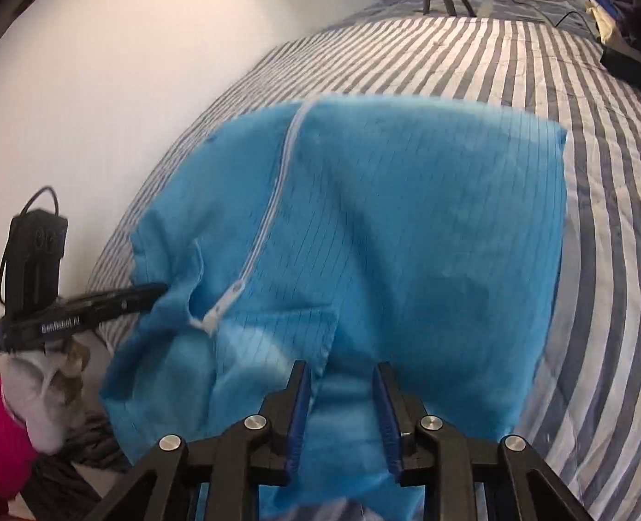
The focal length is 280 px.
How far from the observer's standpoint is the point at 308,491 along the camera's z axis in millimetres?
93

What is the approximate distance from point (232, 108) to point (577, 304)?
0.550m

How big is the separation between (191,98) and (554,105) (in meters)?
0.608

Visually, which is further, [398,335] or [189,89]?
[189,89]

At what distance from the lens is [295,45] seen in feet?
1.783

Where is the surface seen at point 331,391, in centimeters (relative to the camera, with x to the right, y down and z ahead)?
(0.4, 5.8, 11.9)

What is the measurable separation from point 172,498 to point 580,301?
161 mm

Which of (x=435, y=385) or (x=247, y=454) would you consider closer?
(x=247, y=454)

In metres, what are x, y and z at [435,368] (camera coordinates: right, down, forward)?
(0.046, 0.043, 0.104)

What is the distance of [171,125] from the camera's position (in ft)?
1.563

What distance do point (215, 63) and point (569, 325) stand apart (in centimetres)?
71.6

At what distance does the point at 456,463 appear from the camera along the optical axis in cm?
5.2

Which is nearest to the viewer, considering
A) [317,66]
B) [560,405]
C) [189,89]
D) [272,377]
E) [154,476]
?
[154,476]

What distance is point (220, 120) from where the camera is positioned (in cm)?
45.4

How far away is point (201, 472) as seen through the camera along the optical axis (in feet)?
0.188

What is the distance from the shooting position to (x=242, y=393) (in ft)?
0.403

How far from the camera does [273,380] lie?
0.122m

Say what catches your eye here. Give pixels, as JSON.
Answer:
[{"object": "light blue pinstriped garment", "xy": [381, 233]}, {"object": "white zipper", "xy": [265, 224]}]
